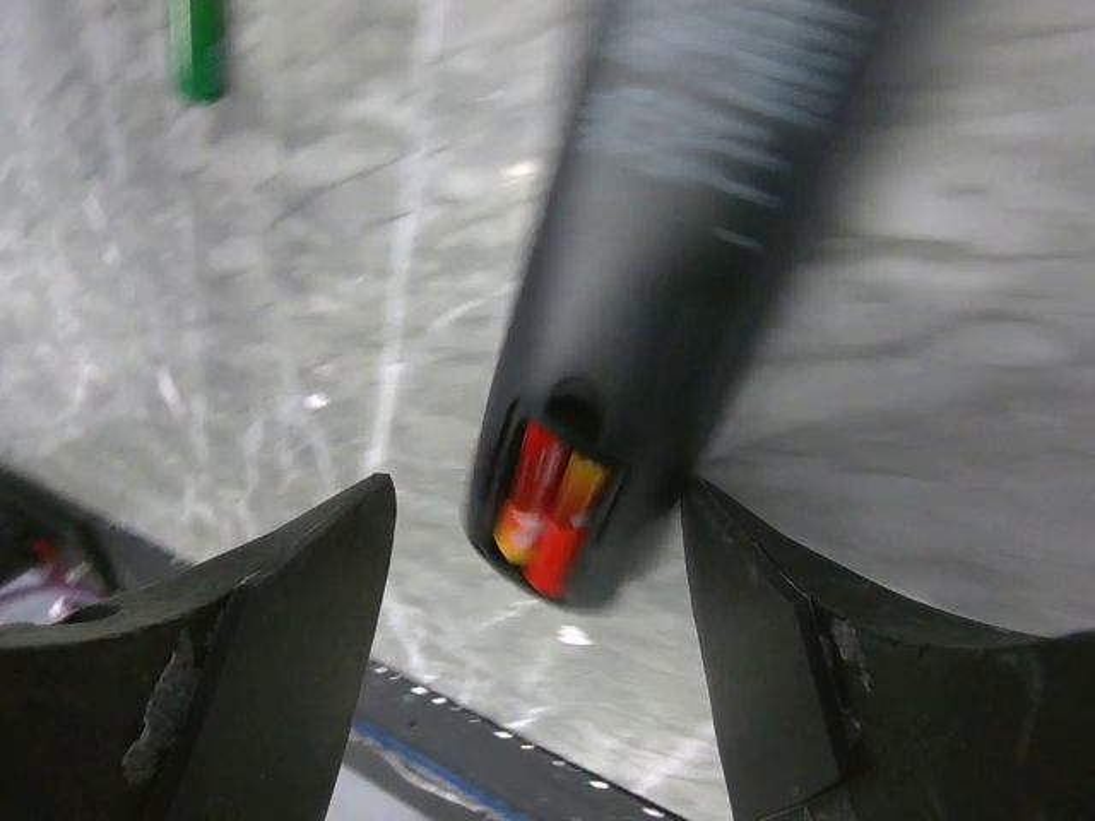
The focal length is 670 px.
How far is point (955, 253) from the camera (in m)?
0.101
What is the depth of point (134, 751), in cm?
6.2
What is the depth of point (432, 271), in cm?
15.7
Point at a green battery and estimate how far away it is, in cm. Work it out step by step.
Location: (207, 86)
Opposite edges: (168, 51), (224, 51)
Size in the image = 224 - 168 = 56 px
Actual size: about 1.3 cm
Depth = focal length * actual size / size in the image = 670 * 1.3 / 56 = 15.6 cm
